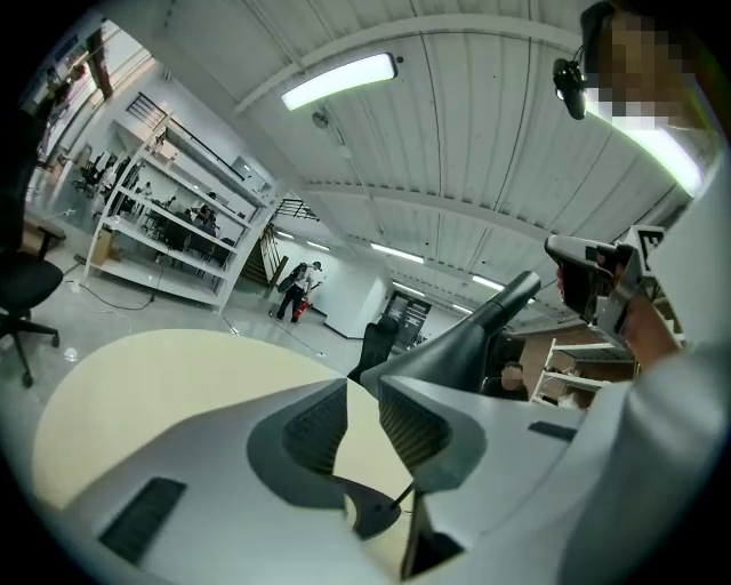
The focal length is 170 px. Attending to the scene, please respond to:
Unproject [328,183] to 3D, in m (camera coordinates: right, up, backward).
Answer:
(-0.697, 2.091, -2.943)

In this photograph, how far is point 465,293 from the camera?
473.2 cm

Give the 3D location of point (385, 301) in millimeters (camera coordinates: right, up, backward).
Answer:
(672, -265, -5667)

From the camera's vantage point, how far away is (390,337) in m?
1.886

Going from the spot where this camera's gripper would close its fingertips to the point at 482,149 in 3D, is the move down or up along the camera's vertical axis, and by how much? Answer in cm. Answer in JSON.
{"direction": "up", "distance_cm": 145.4}

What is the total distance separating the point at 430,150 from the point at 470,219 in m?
1.008

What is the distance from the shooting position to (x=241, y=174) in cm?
559.2

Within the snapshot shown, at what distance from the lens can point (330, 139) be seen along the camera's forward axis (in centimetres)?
188.5

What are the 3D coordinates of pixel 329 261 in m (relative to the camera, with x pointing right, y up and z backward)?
(-1.213, 1.093, -5.789)

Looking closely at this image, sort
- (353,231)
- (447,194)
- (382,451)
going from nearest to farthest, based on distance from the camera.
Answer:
(382,451) → (447,194) → (353,231)

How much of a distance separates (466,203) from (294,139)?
8.915ft

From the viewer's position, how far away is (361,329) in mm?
5341

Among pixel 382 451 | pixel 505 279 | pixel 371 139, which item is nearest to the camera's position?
pixel 382 451

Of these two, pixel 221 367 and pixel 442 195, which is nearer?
pixel 221 367

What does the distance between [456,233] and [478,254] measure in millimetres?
658

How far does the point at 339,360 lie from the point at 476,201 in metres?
3.524

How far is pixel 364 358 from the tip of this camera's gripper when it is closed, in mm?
1640

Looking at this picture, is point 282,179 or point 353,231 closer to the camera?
point 282,179

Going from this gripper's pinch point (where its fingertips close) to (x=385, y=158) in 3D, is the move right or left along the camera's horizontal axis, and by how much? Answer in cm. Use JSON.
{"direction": "right", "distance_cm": 25.6}

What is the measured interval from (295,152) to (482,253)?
12.293ft

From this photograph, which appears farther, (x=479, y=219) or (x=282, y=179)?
(x=282, y=179)

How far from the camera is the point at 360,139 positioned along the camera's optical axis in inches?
68.72

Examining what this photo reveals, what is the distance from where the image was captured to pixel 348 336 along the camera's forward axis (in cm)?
500.8

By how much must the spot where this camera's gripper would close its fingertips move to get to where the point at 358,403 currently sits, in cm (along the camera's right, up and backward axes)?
(-3.7, -40.9, -54.0)

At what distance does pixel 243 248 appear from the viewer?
2577mm

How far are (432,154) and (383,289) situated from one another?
4194 mm

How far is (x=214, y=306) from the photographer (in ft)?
7.754
